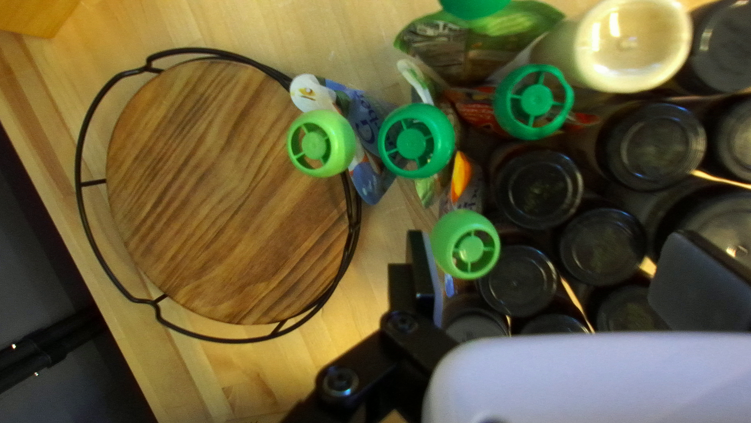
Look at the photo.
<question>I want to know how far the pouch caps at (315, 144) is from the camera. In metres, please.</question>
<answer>About 0.190 metres</answer>
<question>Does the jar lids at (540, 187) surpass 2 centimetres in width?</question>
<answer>Yes</answer>
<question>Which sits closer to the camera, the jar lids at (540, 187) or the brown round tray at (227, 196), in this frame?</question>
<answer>The jar lids</answer>
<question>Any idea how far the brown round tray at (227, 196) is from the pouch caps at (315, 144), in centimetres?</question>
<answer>About 18.3 centimetres</answer>
